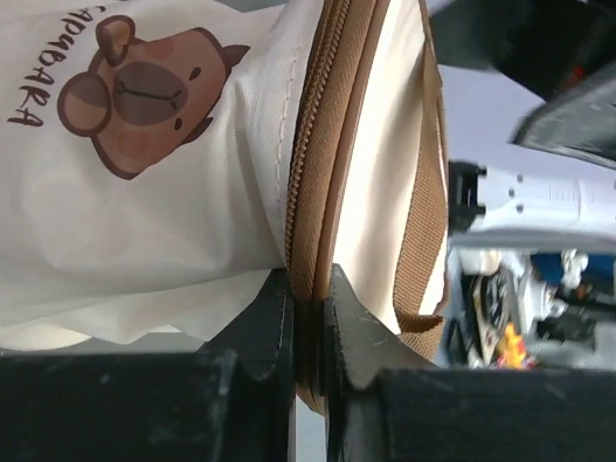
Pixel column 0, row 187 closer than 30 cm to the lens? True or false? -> true
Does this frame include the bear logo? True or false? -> true
